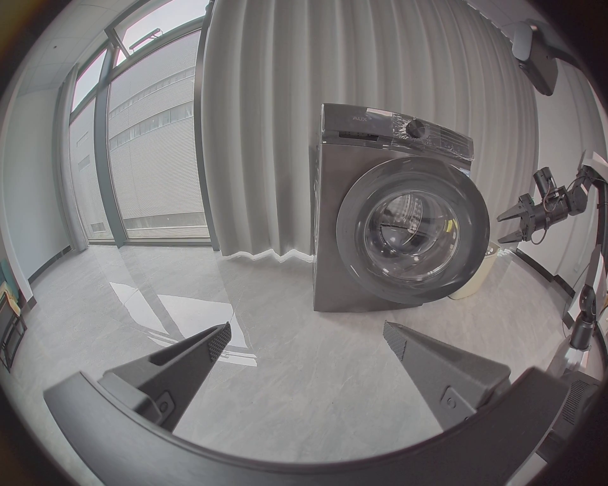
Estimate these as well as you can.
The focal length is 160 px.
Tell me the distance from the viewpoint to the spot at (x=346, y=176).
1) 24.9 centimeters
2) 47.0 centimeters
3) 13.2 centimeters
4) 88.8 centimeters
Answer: 2
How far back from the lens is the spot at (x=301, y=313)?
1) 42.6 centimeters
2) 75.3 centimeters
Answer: 2
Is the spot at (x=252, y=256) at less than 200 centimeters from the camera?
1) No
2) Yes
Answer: 2
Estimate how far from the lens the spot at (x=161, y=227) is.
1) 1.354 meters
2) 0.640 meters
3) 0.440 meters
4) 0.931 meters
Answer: 1
